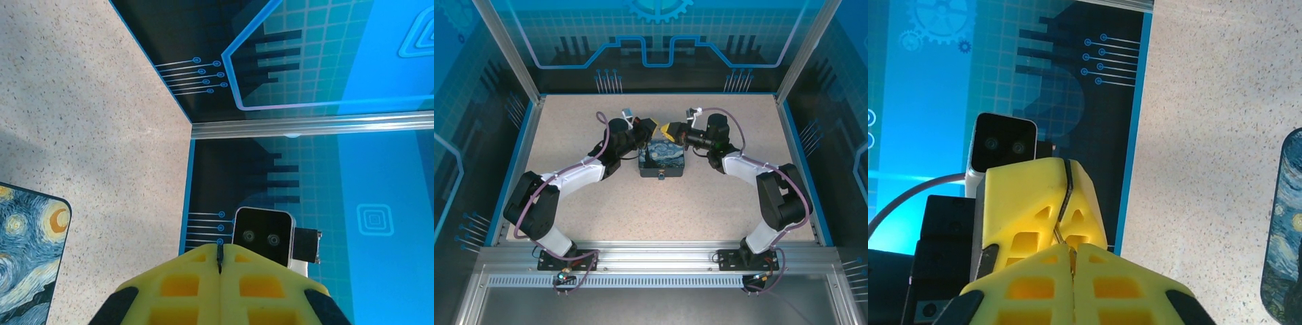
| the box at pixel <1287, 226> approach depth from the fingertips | 0.078 m. |
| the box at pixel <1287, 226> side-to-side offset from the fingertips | Right: 0.142 m. |
